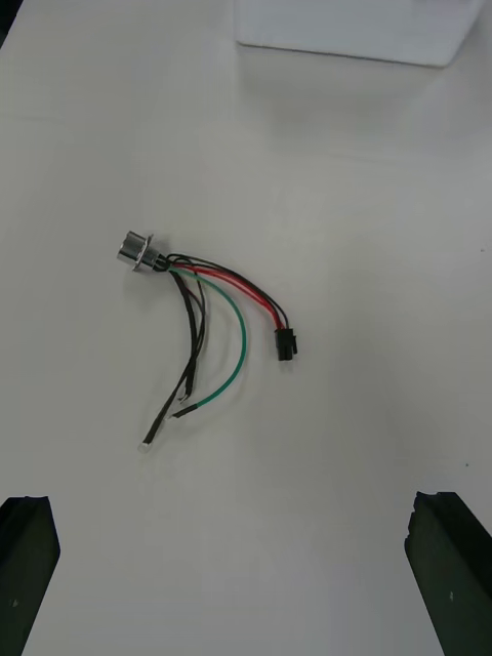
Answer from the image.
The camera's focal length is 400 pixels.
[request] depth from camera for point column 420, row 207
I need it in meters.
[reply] 0.38 meters or so.
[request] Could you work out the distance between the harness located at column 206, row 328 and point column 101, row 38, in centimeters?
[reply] The distance is about 37 centimeters.
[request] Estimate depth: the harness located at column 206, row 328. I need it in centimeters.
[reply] Close to 34 centimeters.
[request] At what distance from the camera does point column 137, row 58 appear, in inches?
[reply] Roughly 17 inches.
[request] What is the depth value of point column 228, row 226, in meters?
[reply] That's 0.37 meters.
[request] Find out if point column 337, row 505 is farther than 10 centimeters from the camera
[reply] Yes.
